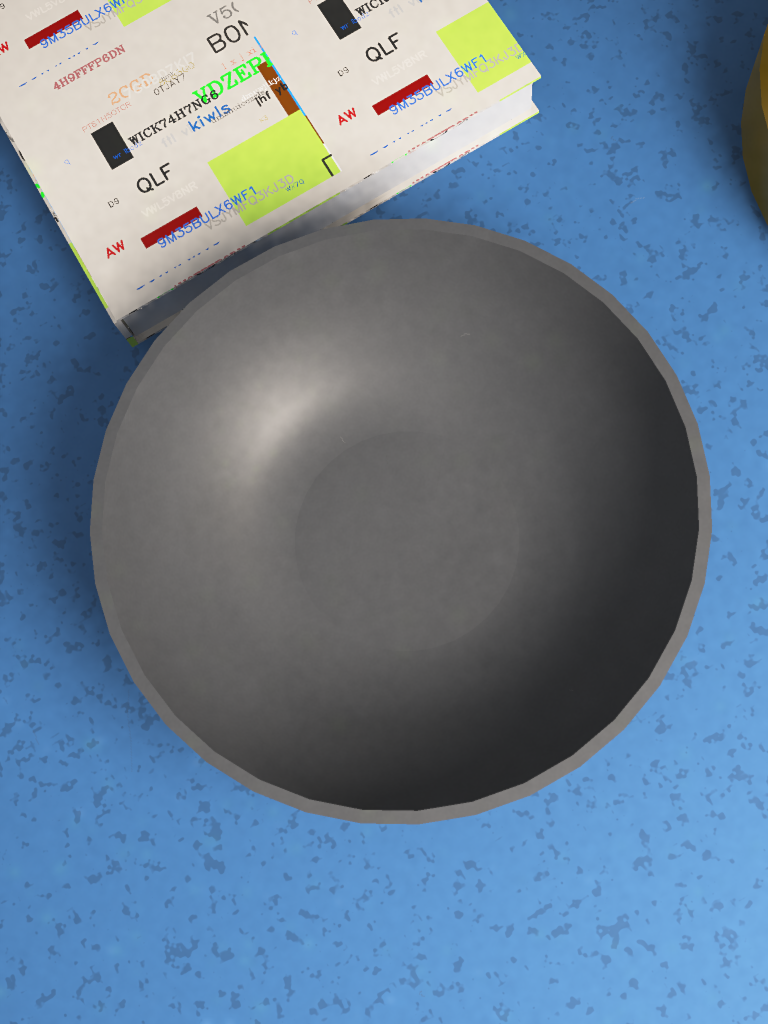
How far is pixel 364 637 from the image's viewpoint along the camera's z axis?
13.34 inches

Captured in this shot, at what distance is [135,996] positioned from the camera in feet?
1.07

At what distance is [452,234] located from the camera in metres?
0.32

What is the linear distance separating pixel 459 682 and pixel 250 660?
54 mm

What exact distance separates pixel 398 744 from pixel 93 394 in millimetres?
134

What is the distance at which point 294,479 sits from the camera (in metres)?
0.35

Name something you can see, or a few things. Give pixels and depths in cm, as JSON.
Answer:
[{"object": "bowl", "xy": [401, 521], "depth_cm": 34.5}]

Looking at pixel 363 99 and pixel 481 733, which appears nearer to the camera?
pixel 481 733

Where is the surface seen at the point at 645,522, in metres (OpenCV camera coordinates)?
(0.065, 0.003, 0.320)

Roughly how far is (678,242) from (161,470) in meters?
0.16

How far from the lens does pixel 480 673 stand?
1.091 feet

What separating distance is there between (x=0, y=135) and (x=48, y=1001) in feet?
0.82

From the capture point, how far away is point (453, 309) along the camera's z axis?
34.0cm

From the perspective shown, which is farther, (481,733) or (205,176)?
(205,176)

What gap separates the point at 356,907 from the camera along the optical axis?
1.073 ft

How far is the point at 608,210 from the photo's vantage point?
366 mm

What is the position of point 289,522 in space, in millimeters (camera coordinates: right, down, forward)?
(-26, 3, 348)

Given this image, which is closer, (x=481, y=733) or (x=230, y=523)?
(x=481, y=733)
